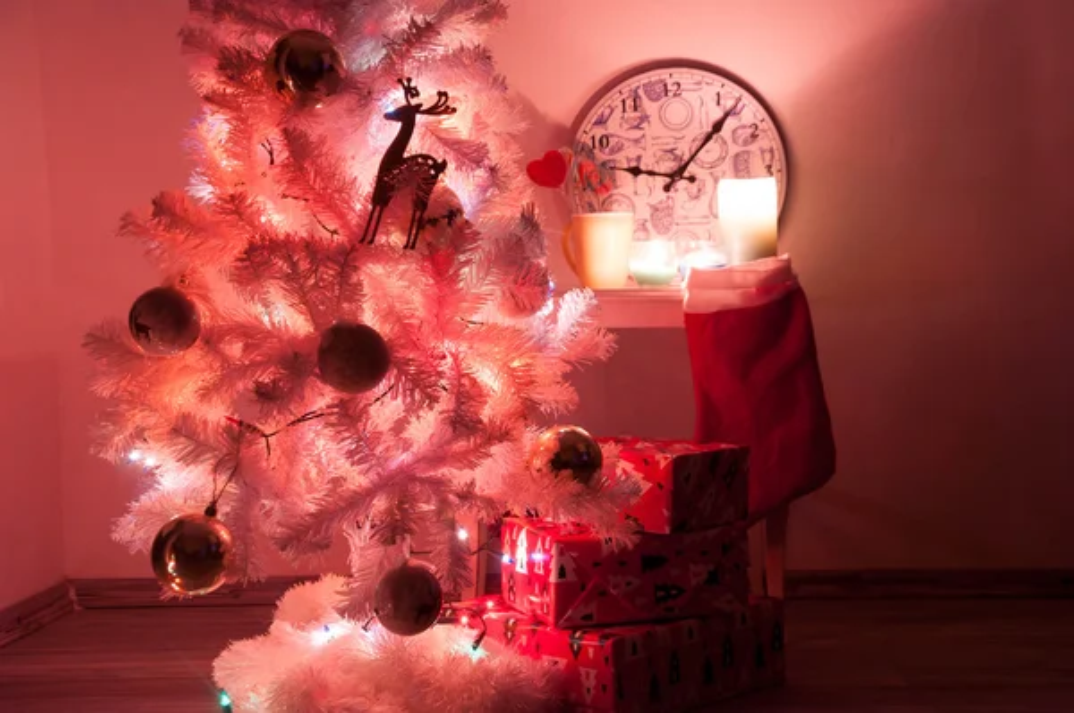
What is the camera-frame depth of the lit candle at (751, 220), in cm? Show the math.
Edge pixels: (746, 178), (746, 262)
Physical size across the line of sight ≈ 17.4 cm
Size in the image = 262 - 178 = 84 px
Focal length ≈ 1210 px
Distance = focal length × physical size / size in the image = 1210 × 17.4 / 84 = 250.6 cm
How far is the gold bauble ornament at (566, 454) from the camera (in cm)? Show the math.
Edge pixels: (529, 456), (603, 456)
Physical size across the line of sight ≈ 11.1 cm
Size in the image = 603 - 529 = 74 px
Distance = focal length × physical size / size in the image = 1210 × 11.1 / 74 = 181.5 cm
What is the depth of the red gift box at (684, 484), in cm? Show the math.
Edge pixels: (619, 456), (747, 459)
Physical size across the line of sight ≈ 21.6 cm
Size in the image = √((747 - 619)² + (459 - 456)²) = 128 px
Distance = focal length × physical size / size in the image = 1210 × 21.6 / 128 = 204.2 cm
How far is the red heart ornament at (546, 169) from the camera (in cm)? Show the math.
Edge pixels: (525, 169), (568, 169)
Physical size across the line of sight ≈ 9.4 cm
Size in the image = 568 - 525 = 43 px
Distance = focal length × physical size / size in the image = 1210 × 9.4 / 43 = 264.5 cm
